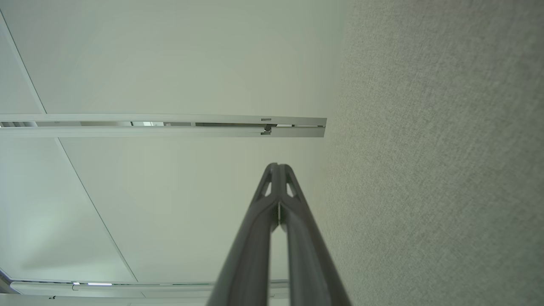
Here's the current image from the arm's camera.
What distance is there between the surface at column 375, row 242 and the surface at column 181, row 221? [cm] I get 56.4 centimeters.
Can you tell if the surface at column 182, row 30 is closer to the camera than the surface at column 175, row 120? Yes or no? yes
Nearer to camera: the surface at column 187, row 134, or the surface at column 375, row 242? The surface at column 375, row 242, by the look of it.
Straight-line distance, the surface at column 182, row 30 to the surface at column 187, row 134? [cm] ~21.8 centimeters
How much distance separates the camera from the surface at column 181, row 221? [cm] Depth: 63.1 centimeters.
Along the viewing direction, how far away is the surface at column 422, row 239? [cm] It's about 16.8 centimeters away.
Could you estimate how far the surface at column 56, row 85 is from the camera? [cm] The camera is 42.7 centimeters from the surface at column 56, row 85.
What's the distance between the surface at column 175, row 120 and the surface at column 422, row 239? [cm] It's about 48.1 centimeters.
